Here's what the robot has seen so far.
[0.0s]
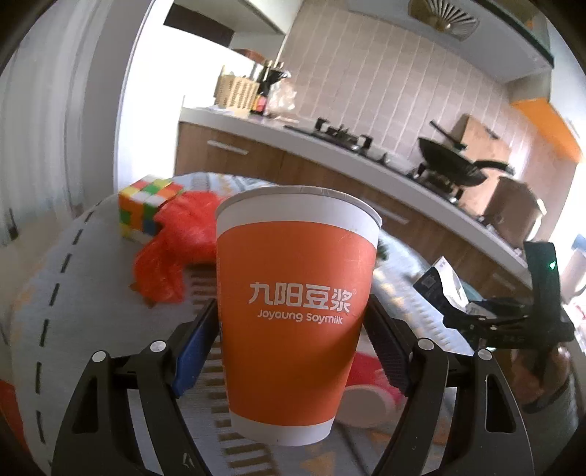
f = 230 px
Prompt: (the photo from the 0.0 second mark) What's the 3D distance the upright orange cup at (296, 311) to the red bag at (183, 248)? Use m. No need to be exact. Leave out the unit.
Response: 0.12

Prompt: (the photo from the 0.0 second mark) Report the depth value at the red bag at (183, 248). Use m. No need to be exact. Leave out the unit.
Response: 0.16

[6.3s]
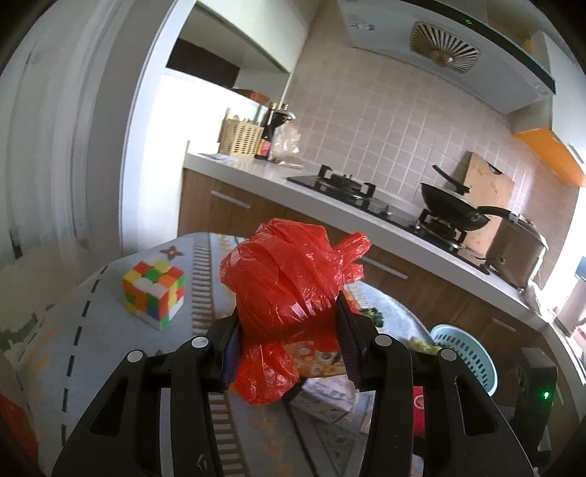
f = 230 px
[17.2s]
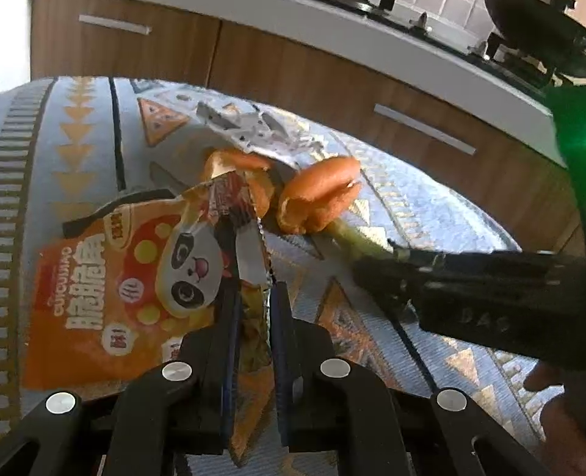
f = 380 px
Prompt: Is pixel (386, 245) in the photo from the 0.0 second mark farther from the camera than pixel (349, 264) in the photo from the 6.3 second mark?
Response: yes

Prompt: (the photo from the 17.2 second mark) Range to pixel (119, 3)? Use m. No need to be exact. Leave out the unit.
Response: 0.43

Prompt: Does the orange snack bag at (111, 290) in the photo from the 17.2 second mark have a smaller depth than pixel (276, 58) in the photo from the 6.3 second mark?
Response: yes

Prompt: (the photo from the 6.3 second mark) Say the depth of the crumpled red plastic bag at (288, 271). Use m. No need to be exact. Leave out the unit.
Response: 0.10

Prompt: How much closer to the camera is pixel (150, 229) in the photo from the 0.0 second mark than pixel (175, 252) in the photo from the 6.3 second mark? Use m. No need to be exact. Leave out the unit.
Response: 0.14

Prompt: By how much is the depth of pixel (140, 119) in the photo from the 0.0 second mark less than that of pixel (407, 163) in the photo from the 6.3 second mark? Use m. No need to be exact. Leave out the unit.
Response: 0.48

